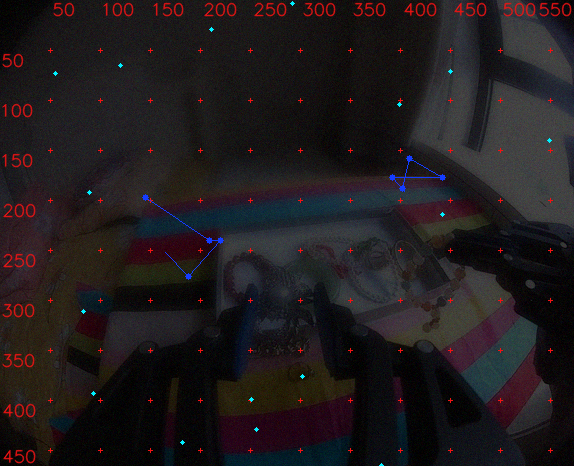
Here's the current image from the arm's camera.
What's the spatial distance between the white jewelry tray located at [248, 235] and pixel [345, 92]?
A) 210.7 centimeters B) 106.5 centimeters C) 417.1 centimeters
B
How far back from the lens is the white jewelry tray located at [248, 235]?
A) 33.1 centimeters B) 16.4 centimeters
A
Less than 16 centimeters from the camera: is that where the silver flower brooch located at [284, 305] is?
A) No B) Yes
B
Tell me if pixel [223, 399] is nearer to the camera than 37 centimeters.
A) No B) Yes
B
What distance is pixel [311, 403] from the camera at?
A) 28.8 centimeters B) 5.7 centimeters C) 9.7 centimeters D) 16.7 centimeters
D
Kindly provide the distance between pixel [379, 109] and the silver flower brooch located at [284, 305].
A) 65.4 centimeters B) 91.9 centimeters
B
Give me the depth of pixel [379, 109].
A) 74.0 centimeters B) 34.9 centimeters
A
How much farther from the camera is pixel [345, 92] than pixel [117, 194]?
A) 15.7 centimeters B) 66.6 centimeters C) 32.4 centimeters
C
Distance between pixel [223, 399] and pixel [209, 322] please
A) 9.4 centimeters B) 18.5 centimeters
A
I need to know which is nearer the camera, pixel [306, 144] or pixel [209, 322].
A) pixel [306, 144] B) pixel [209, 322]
B
